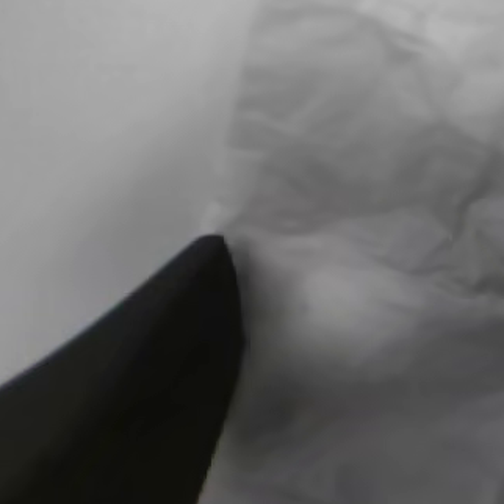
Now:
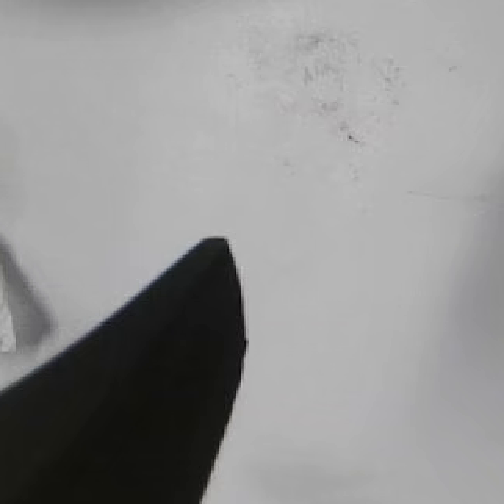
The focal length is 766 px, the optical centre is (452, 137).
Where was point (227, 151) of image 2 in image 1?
[352, 9]
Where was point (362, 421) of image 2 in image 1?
out of view
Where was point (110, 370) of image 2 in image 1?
on the gripper
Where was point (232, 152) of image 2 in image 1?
[362, 18]
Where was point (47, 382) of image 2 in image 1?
on the gripper
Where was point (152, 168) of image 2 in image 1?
out of view
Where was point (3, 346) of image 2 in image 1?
out of view
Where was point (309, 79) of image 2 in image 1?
out of view
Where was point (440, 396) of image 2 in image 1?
out of view
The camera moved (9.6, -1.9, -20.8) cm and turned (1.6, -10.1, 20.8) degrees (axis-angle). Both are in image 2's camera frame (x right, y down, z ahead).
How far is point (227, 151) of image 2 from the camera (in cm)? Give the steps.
Match in image 1: (352, 9)
Lens distortion: small
Corrected for the turn = (352, 9) rotated by (-1.6, 10.1, -20.8) degrees = (450, 51)
Disparity in x = 450 - 227 = 223 px
Pixels from centre = 450 - 452 = -2 px
Depth = (focal length · move right - pixels from centre · move ahead) / disparity = (766 · 9.6 - (-2) · (-20.8)) / 223 = (7353.6 - 41.6) / 223 = 7312 / 223 = 32.8 cm
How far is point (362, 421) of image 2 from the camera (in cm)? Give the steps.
Match in image 1: out of view, so can't triangulate
Estimated depth ≈ 34.4 cm
